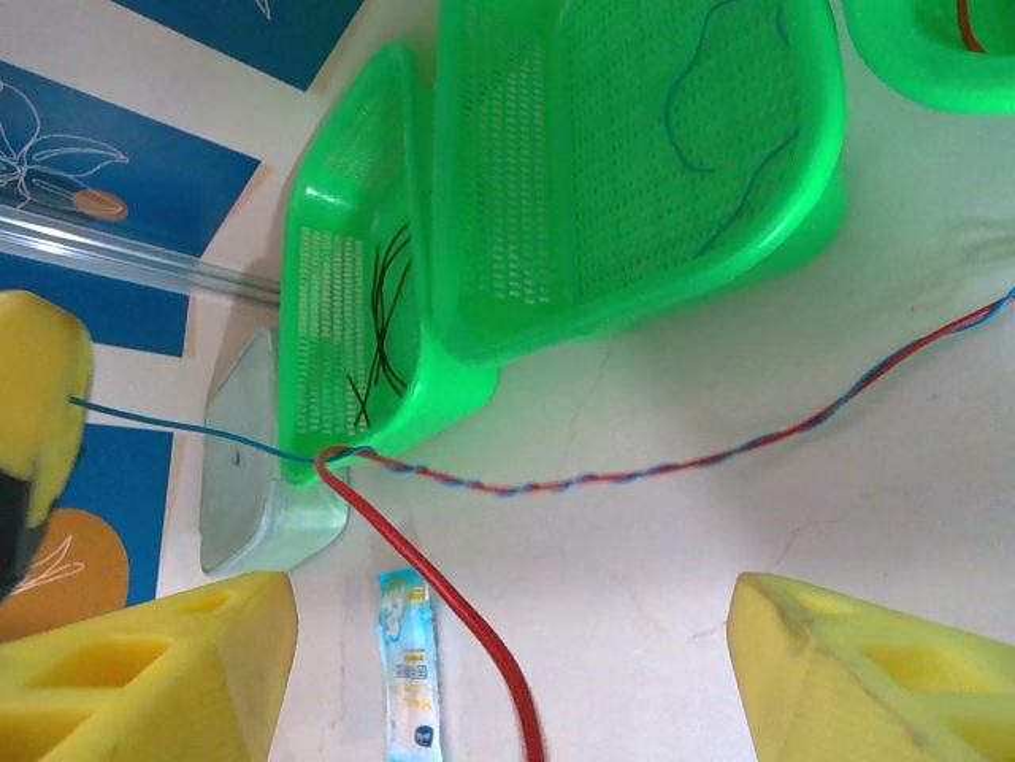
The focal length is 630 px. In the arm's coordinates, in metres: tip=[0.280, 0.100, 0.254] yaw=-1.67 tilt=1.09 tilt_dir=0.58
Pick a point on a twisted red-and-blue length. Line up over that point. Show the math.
Twisted red-and-blue length: at (635, 473)
Where the gripper would land: (985, 584)
Error right in the image ≈ -0.168 m
Error up in the image ≈ 0.063 m
Image right, in the arm's axes = (cos(yaw), sin(yaw)) = (cos(-1.67), sin(-1.67)) = (-0.099, -0.995)
Image up, in the arm's axes = (-sin(yaw), cos(yaw)) = (0.995, -0.099)
Move = error right * image right + error up * image up = -0.168 * (-0.099, -0.995) + 0.063 * (0.995, -0.099) = (0.079, 0.161) m
Goal = tip + move = (0.280, 0.100) + (0.079, 0.161) = (0.359, 0.261) m
Length of the move = sqrt(0.079^2 + 0.161^2) = 0.179 m
Lined up to begin with (within 0.02 m)? 0.179 >= 0.02, so no
